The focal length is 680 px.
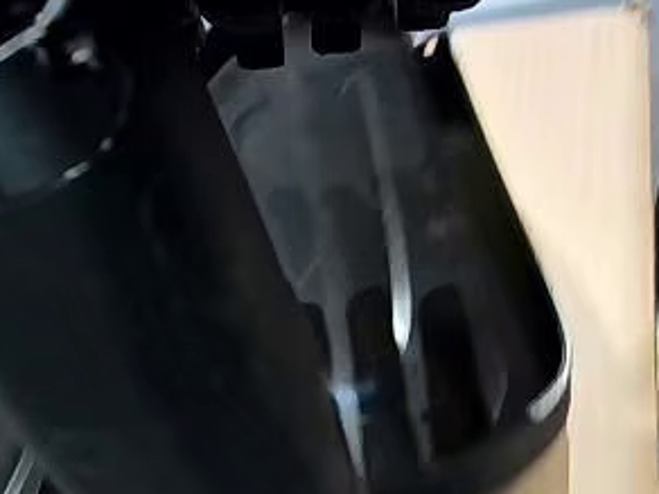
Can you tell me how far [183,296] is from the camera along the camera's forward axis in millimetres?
73

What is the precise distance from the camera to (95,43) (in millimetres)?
62

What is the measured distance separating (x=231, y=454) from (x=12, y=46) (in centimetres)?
5.4

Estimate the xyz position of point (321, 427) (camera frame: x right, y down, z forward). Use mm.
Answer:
(-1, 26, 99)

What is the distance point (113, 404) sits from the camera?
0.08m

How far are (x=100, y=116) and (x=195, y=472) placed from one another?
4.6 centimetres

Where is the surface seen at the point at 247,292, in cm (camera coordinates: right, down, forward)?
(-1.0, 0.5, 8.2)

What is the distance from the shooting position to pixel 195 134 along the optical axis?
7.3 cm

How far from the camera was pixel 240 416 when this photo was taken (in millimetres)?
84

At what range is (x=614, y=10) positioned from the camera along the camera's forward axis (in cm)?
35.9

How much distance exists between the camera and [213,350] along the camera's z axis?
7.8cm

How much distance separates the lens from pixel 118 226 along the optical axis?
6.6 centimetres

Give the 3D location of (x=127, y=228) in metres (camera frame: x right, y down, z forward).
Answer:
(-0.020, -0.002, 0.066)

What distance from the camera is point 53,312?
0.07 m

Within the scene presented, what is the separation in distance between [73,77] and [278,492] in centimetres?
6.1

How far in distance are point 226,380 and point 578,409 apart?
0.18m
